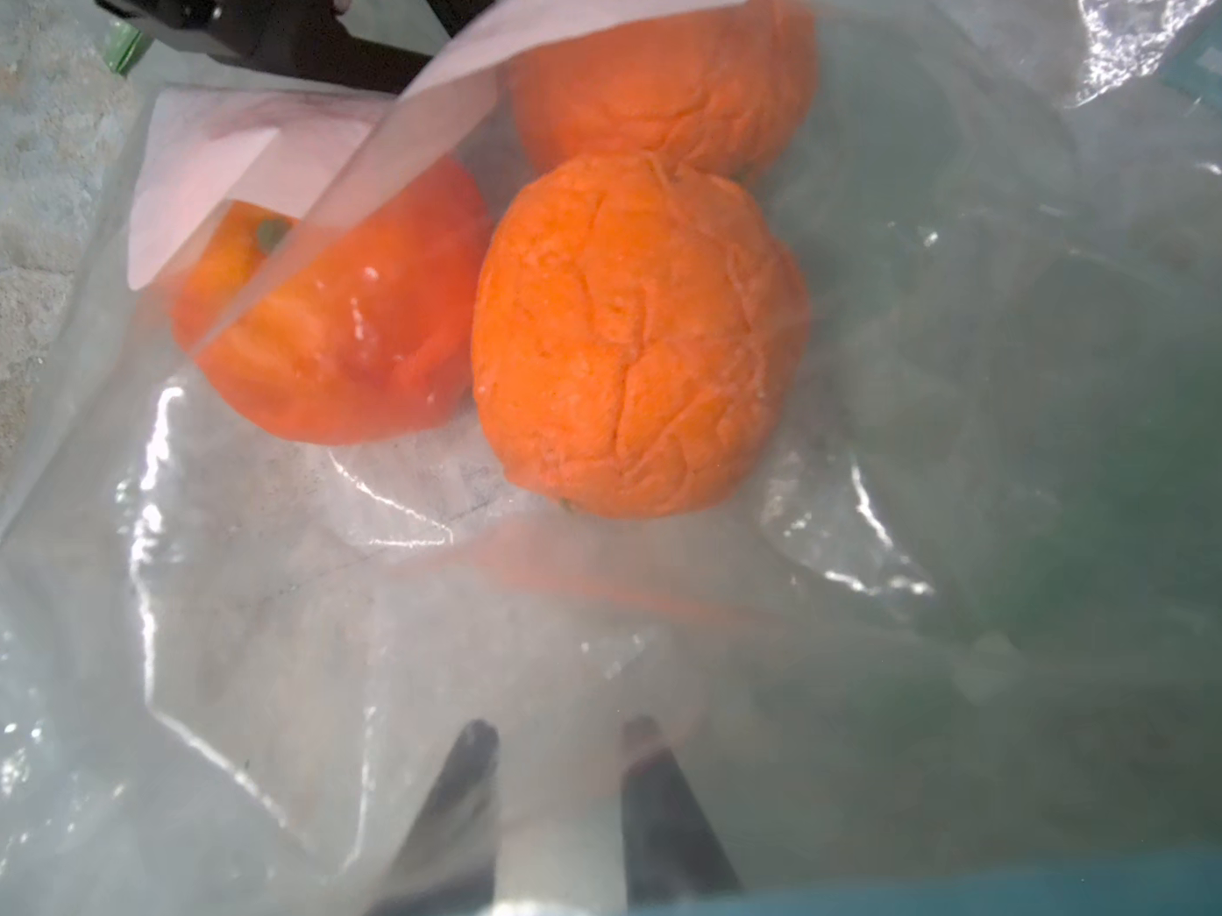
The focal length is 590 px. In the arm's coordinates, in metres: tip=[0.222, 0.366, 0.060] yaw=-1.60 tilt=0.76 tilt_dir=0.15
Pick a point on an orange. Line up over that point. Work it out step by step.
Orange: pixel (644, 311)
Going straight down, the gripper lands at: (582, 699)
Offset right in the image ≈ 0.017 m
Offset up in the image ≈ 0.066 m
Image right, in the arm's axes = (cos(yaw), sin(yaw)) = (cos(-1.60), sin(-1.60)) = (-0.029, -1.000)
Image up, in the arm's axes = (-sin(yaw), cos(yaw)) = (1.000, -0.029)
Move = offset right × image right + offset up × image up = 0.017 × (-0.029, -1.000) + 0.066 × (1.000, -0.029) = (0.066, -0.019) m
New position = tip + move = (0.222, 0.366) + (0.066, -0.019) = (0.288, 0.347) m
Distance to move = √(0.066² + (-0.019)²) = 0.069 m
Already lined up (within 0.02 m)? 0.069 ≥ 0.02, so no
